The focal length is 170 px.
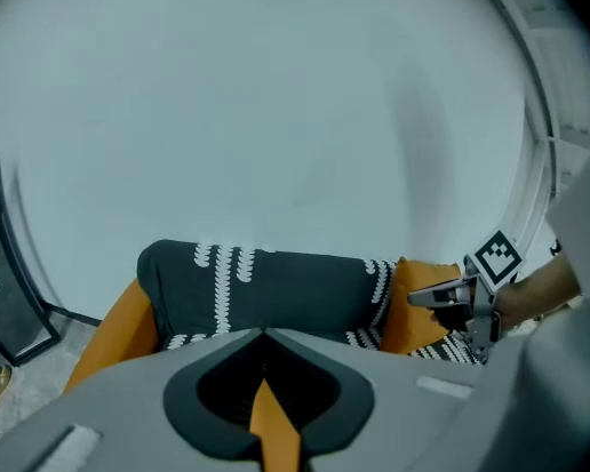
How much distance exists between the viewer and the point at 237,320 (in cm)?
52.4

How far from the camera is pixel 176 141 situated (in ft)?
1.219

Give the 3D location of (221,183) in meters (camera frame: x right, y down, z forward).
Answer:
(-0.204, -0.153, 0.451)

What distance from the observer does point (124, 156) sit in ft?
1.092

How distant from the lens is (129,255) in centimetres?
44.2

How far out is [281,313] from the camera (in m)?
0.571

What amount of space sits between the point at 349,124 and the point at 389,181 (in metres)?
0.242

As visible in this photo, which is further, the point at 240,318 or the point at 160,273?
the point at 240,318

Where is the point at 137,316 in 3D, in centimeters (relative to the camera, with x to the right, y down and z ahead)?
(-41.8, 21.4, 32.0)

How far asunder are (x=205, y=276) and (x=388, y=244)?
703mm

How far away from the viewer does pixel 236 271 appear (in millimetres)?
496

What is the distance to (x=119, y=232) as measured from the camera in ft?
1.330

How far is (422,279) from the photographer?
56.7cm

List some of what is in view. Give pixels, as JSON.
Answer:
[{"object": "orange armrest", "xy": [109, 335]}, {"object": "thin orange strip", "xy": [277, 438]}]

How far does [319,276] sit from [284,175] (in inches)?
13.74

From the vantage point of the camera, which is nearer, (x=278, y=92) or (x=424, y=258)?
(x=278, y=92)

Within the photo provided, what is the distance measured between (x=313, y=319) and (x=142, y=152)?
0.794 metres

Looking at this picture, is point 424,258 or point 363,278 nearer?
point 363,278
